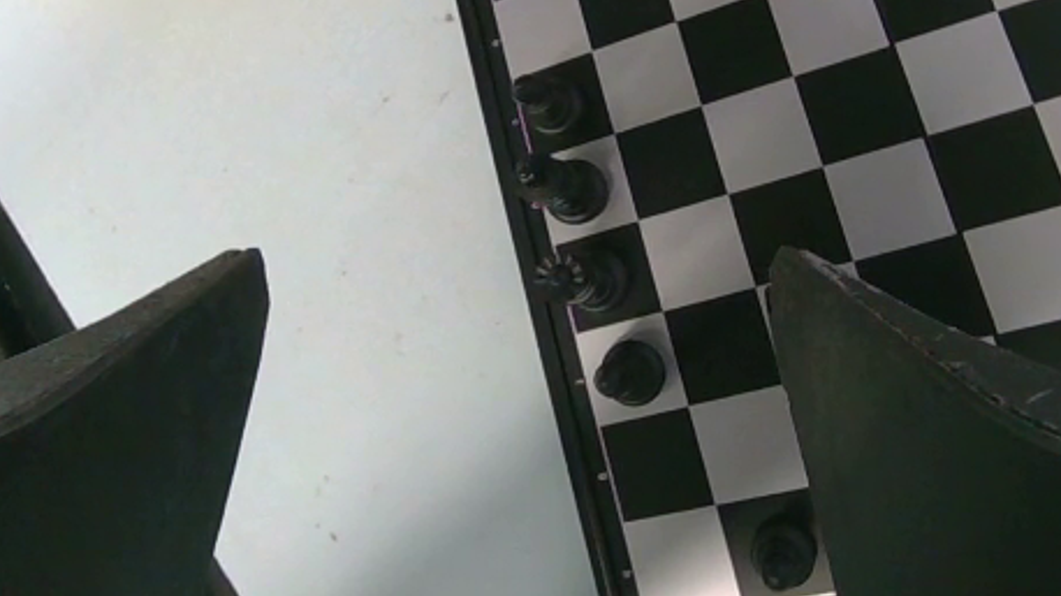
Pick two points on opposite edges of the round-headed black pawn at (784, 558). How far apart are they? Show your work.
Real size ~ 2.5 cm
Edges: (784, 515), (784, 590)
Size in pixels = 590 - 515 = 75 px
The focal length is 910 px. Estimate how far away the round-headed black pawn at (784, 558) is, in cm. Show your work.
Distance = focal length * real size / size in pixels = 910 * 2.5 / 75 = 30.3 cm
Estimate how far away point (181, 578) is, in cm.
11.3
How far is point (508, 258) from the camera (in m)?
0.385
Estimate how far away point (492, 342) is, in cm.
38.2
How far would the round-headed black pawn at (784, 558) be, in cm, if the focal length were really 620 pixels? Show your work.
Distance = focal length * real size / size in pixels = 620 * 2.5 / 75 = 20.7 cm
